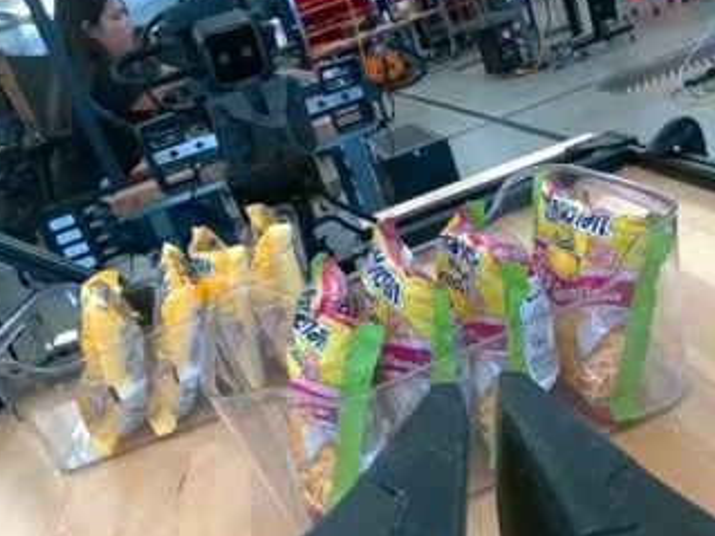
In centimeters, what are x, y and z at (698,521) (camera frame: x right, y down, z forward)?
(3.1, 2.3, 6.3)

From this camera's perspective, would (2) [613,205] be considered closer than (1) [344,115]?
Yes

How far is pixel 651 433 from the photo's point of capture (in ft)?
1.178

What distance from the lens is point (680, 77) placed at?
4212mm

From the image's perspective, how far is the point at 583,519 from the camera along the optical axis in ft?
0.212

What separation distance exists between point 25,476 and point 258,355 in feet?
0.679

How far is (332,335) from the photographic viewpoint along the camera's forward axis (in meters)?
0.362

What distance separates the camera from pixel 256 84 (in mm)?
572

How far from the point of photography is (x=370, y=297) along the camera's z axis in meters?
0.392

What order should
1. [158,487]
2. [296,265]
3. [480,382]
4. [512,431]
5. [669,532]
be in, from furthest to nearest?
[296,265] > [158,487] > [480,382] > [512,431] > [669,532]

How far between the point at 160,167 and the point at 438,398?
0.499m

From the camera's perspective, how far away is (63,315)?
0.661m

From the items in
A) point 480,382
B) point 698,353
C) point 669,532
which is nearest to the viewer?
point 669,532

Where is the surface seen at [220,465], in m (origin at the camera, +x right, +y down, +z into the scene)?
(-0.090, 0.132, 0.485)

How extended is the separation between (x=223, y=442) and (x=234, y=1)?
0.347 m

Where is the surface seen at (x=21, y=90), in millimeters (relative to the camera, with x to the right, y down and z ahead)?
(-1159, -609, 2602)

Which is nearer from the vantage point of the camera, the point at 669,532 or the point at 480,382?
the point at 669,532

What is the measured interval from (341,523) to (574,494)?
0.023 meters

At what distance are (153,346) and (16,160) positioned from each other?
6.662ft

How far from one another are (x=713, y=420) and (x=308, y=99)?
0.383m

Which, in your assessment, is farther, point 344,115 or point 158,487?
point 344,115

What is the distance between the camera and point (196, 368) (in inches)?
22.15

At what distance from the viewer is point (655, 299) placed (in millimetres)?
365
